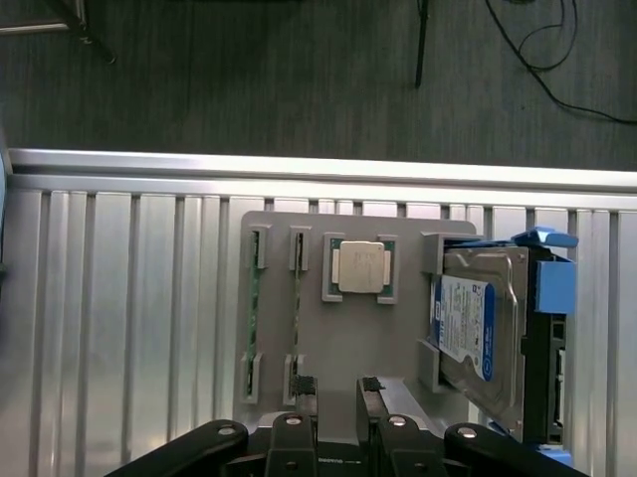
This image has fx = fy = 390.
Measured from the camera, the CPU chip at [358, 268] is 33.1cm away.
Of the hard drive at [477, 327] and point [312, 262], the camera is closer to the hard drive at [477, 327].
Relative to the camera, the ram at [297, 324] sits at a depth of 33.8cm.
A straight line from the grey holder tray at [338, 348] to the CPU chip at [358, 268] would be 7.3cm long.
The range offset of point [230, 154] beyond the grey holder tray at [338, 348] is 84.5cm.
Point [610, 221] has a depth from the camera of 36.4cm.
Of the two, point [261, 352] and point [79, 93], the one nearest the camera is point [261, 352].
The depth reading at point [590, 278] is 35.9cm.
